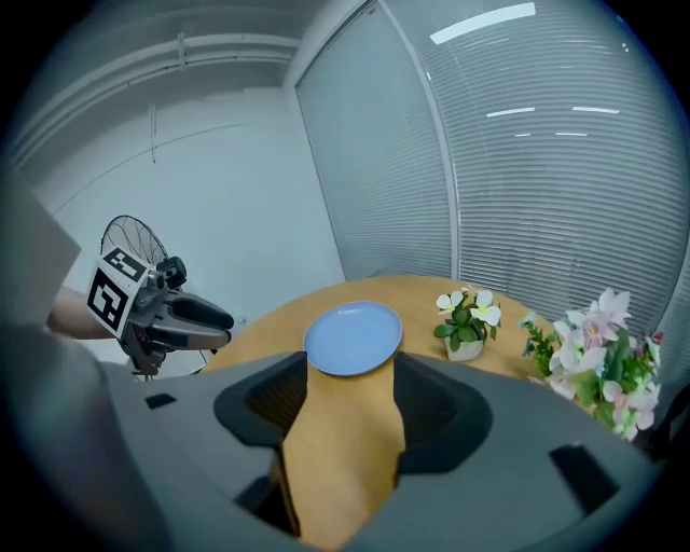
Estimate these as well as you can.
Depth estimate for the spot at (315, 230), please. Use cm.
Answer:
Depth: 144.0 cm.
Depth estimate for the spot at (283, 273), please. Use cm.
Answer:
Depth: 139.0 cm.
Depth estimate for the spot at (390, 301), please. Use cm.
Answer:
Depth: 51.5 cm.
